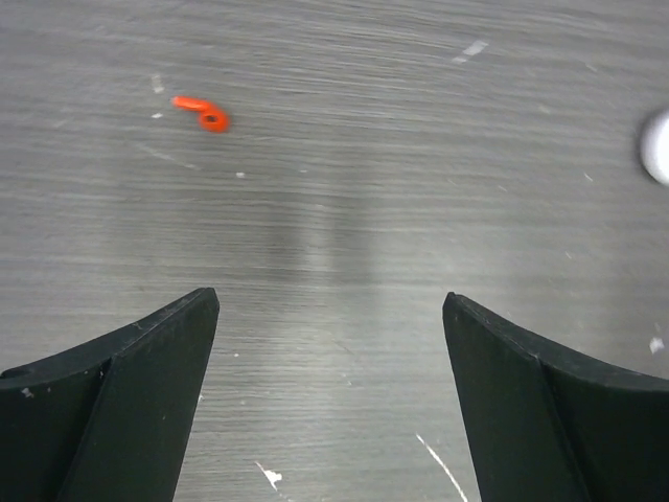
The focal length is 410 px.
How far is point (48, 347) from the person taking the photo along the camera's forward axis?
0.753ft

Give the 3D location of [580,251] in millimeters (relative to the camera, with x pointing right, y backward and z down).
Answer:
(164, -271, -1)

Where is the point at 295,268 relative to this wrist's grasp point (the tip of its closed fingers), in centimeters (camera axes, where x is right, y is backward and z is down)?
(-2.1, -9.6, -0.7)

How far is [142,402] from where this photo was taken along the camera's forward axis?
9.1cm

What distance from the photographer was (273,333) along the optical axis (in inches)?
9.72

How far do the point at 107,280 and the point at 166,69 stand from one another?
4.85 inches

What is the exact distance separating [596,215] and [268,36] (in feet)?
0.779

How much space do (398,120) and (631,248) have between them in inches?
7.23

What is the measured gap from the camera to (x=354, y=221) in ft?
0.814

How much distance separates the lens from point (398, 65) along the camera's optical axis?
0.798ft

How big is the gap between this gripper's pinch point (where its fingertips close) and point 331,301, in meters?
0.102

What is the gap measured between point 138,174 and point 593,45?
0.291 meters

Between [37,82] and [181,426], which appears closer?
[181,426]

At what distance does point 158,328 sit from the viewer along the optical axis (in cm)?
10.2

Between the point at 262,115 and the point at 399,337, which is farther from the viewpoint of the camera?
the point at 399,337

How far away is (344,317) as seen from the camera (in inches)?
9.94

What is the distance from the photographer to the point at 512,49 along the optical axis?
0.252 meters

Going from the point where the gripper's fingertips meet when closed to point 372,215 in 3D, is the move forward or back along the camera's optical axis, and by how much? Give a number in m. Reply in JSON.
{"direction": "forward", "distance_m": 0.100}

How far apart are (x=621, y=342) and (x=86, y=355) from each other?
32.2cm

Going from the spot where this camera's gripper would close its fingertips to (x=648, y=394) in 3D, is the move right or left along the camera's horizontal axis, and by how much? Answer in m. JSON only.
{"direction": "right", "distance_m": 0.044}

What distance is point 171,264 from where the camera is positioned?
0.235m

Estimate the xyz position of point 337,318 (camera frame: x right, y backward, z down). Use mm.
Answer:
(1, -252, 41)

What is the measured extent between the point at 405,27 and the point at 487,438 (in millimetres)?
227

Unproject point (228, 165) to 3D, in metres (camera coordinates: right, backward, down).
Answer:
(-0.061, -0.235, -0.050)

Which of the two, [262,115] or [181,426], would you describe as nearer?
[181,426]
